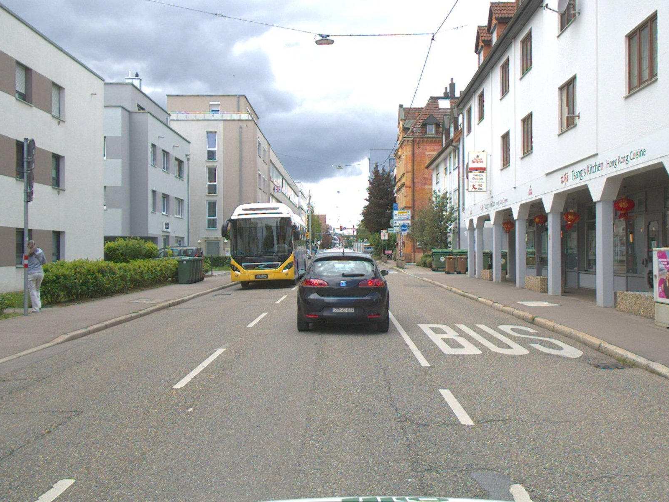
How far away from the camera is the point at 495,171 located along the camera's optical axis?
2891 centimetres

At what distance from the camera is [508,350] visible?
34.4 feet

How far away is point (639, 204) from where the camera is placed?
20671 mm

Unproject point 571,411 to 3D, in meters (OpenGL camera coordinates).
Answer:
(2.31, -1.49, -6.50)

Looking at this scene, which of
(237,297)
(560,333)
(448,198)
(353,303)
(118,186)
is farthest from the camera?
(448,198)

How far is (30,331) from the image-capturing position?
12721 millimetres

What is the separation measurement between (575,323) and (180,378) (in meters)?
8.23

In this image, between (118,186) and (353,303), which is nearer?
(353,303)

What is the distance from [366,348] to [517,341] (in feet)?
9.67

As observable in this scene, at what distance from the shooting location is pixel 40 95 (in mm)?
26800

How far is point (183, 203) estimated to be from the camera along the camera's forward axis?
51.1 m

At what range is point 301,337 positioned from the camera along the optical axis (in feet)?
39.3

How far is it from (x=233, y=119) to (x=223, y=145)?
2.32 metres

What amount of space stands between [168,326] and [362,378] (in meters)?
7.44

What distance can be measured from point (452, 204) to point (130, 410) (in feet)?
136

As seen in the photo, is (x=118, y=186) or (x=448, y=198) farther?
(x=448, y=198)

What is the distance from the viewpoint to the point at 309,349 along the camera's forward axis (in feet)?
34.1

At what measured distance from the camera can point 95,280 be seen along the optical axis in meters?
20.1

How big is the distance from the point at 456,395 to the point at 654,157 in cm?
873

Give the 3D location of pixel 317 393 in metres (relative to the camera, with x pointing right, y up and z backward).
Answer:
(-0.18, -1.46, -7.32)

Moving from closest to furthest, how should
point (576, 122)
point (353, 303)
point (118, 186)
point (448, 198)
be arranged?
point (353, 303) → point (576, 122) → point (118, 186) → point (448, 198)

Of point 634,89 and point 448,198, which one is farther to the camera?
point 448,198

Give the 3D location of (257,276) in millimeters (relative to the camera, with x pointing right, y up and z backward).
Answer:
(-3078, -986, -27209)
